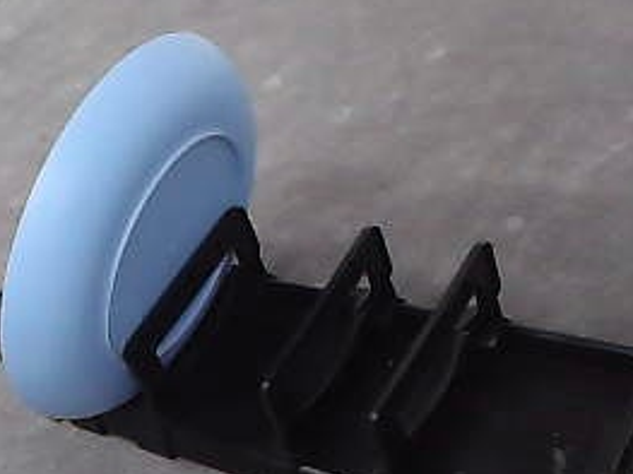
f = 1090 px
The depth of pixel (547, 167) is 62.3 cm.
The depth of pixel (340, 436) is 51.2 cm.
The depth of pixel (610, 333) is 52.6 cm.
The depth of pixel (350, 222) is 64.1 cm.
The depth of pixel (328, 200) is 66.2 cm.
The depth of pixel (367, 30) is 78.6 cm.
